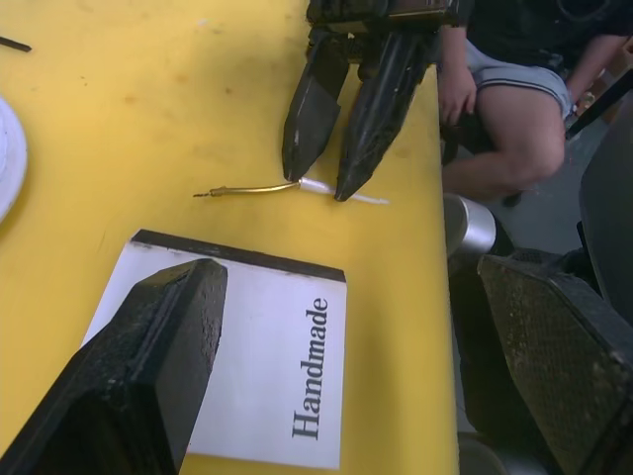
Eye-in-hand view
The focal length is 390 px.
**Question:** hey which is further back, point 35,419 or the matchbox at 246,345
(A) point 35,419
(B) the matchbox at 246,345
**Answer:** B

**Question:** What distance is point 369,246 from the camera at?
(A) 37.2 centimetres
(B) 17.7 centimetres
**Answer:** B

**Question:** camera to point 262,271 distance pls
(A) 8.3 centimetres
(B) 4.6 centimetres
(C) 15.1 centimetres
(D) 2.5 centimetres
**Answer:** C

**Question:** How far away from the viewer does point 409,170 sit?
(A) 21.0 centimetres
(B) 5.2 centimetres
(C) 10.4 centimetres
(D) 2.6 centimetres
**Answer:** A

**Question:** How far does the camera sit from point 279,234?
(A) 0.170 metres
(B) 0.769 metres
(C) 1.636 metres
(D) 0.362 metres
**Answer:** A

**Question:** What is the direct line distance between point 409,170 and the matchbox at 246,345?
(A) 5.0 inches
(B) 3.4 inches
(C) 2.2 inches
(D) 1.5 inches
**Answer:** A

